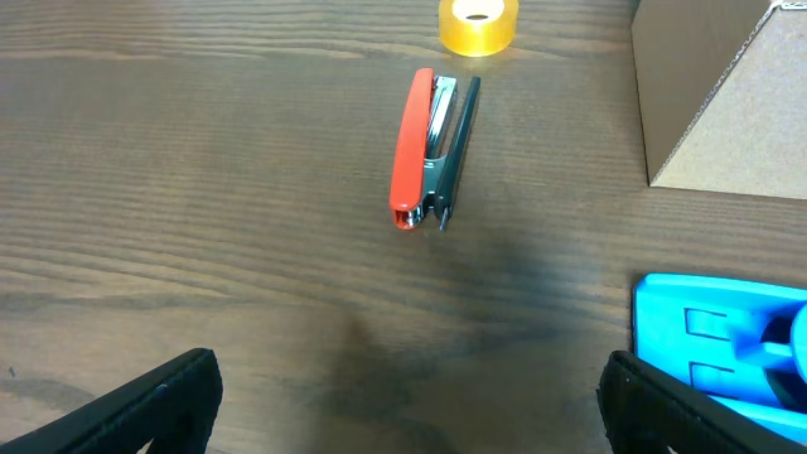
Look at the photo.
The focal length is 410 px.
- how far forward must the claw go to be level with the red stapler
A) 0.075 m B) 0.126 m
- B)
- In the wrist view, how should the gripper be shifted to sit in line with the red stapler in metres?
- Right 0.011 m; up 0.007 m.
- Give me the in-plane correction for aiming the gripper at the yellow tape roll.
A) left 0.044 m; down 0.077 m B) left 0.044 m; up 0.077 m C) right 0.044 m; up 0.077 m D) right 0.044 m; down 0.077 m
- C)
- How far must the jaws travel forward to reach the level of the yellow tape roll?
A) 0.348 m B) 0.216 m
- B)
